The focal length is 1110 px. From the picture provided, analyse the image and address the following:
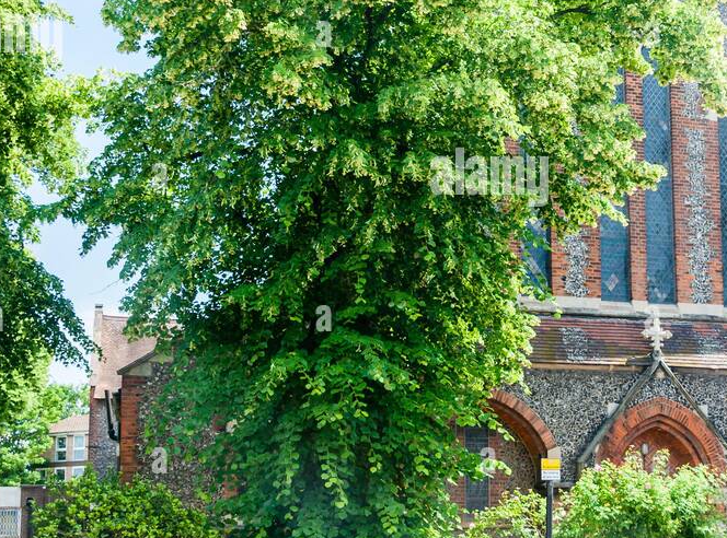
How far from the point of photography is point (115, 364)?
131ft

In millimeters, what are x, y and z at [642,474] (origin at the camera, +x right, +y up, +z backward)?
(3945, -2918, -15498)

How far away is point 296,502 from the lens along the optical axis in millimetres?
14194

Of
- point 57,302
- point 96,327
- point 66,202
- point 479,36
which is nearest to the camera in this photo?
point 479,36

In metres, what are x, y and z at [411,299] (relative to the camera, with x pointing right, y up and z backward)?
(0.61, -0.38, -14.14)

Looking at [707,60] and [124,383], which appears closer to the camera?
[707,60]

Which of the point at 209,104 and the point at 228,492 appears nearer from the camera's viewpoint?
the point at 209,104

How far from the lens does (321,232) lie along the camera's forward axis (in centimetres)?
1430

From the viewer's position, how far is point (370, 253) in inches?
564

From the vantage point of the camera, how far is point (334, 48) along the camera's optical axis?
1427 centimetres

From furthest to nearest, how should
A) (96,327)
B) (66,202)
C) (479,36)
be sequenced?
(96,327), (66,202), (479,36)

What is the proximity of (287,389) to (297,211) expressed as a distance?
2.35 metres

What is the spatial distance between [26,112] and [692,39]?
41.2 feet

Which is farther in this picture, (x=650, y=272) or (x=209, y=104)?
(x=650, y=272)

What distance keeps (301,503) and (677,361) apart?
31.5 feet

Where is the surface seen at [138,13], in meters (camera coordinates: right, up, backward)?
(-2.77, 3.17, -14.02)

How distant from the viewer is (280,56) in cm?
1346

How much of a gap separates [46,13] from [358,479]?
12.4 meters

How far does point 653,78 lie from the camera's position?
23.1m

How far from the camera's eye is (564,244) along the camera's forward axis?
71.3ft

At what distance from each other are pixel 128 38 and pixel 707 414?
12949 millimetres

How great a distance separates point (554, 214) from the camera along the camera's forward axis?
16080 millimetres

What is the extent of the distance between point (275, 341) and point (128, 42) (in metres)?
4.44
